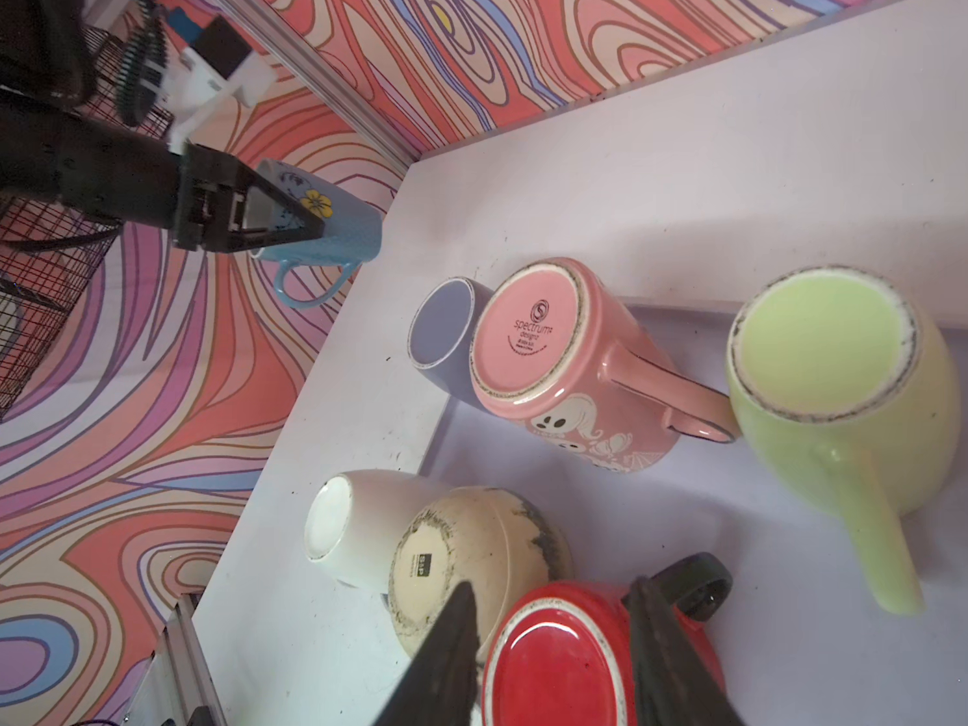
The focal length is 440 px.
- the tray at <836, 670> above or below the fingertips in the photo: below
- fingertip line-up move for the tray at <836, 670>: 5.1 inches to the right, 4.5 inches down
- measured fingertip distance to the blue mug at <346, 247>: 15.8 inches
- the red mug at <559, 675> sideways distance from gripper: 0.3 inches to the right
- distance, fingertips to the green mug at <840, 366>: 4.7 inches
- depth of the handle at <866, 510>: 5.6 inches
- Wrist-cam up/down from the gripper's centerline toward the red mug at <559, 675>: down
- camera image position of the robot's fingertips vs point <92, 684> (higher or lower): higher
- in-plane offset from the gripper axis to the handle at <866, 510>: 4.2 inches to the right, 0.8 inches down
